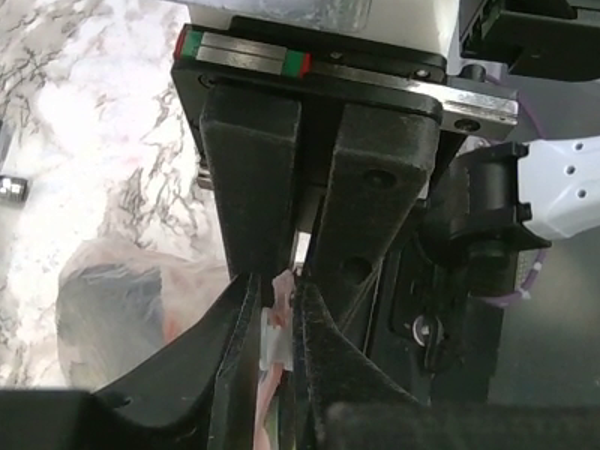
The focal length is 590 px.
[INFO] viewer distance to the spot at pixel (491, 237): 43.9 cm
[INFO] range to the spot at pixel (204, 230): 49.7 cm
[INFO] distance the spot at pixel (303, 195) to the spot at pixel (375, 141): 3.7 cm
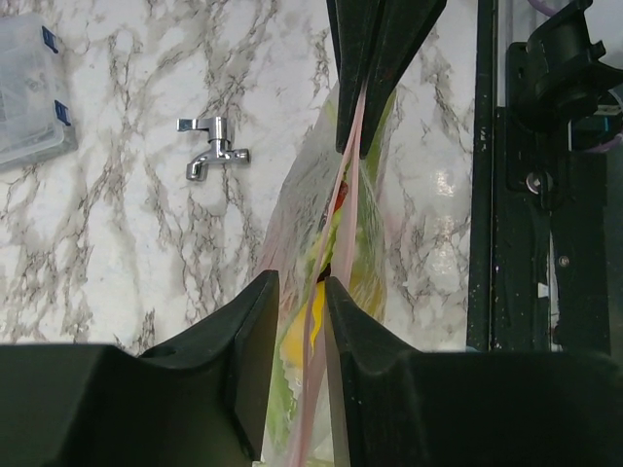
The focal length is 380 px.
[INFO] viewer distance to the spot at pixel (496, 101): 48.7 cm
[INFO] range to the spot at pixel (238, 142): 50.5 cm
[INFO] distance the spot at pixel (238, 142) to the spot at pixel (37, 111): 26.8 cm
